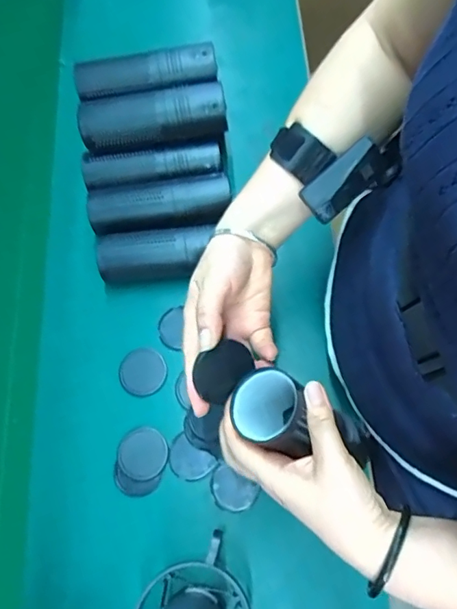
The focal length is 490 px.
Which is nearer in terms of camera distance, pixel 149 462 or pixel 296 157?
pixel 296 157

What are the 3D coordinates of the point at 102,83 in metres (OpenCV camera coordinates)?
(-0.145, -0.257, 0.576)

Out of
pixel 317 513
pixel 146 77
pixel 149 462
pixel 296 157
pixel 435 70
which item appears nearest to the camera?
pixel 435 70

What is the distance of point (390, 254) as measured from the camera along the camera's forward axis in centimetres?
34.1

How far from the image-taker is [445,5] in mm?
347

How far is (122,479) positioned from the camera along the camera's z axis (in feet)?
1.654

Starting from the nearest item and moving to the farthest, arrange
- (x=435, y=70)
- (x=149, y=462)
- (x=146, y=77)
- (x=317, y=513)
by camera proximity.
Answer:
(x=435, y=70), (x=317, y=513), (x=149, y=462), (x=146, y=77)

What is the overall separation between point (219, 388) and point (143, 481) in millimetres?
184

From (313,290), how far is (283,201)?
179 millimetres

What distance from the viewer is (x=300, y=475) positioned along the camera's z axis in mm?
331

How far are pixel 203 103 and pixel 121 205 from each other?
0.484ft

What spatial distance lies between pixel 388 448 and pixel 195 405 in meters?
0.179

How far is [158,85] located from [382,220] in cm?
34.2

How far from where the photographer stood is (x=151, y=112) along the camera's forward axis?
55.3 cm

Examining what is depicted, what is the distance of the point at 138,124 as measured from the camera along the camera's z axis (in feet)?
1.824

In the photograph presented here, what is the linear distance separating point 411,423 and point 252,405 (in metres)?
0.117

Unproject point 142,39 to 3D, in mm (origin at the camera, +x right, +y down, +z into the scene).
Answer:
(-157, -493, 916)

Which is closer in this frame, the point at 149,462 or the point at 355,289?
the point at 355,289

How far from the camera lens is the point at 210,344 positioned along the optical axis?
1.203 feet

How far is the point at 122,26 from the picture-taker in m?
0.877

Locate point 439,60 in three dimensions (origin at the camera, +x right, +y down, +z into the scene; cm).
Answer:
(9.4, -10.8, 21.1)

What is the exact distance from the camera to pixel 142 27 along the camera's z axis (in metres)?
0.896

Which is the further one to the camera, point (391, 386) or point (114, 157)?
point (114, 157)
